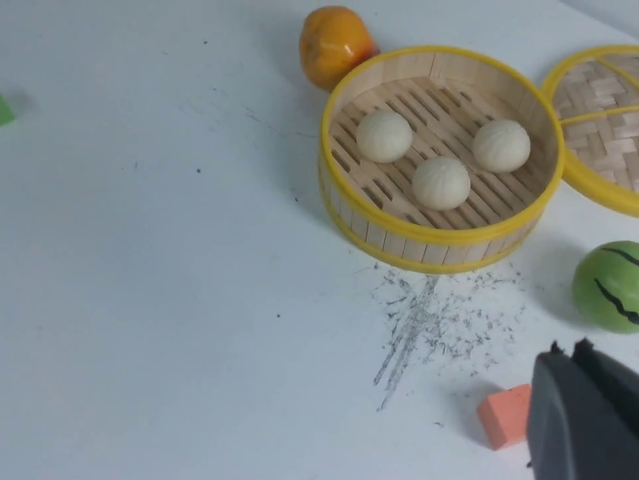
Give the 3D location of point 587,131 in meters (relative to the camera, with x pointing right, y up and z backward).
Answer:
(0.268, 0.108, -0.603)

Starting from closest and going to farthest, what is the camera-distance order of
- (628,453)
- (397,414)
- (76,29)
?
(628,453) → (397,414) → (76,29)

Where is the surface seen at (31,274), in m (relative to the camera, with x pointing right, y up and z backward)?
(-0.263, -0.032, -0.560)

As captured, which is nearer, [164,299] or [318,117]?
[164,299]

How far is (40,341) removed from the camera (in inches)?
20.60

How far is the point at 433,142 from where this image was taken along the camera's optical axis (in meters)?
0.597

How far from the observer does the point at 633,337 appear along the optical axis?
0.515 m

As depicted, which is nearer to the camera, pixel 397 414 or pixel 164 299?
pixel 397 414

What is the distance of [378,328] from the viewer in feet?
1.721

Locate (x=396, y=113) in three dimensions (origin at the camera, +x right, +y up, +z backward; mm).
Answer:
(79, 130, -619)

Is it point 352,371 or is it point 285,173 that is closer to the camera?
point 352,371

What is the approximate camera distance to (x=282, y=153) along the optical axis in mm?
632

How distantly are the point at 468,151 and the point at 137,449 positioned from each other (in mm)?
399

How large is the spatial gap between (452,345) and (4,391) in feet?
1.223

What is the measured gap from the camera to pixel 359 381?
499 mm

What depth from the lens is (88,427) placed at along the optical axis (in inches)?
19.02

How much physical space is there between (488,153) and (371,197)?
0.380 ft

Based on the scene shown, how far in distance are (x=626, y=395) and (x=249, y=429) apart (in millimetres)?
421

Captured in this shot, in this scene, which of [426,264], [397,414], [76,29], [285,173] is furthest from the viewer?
[76,29]

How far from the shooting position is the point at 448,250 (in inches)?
20.32

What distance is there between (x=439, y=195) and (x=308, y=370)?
7.49 inches

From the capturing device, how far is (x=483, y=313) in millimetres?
530

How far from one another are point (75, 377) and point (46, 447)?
0.057 m
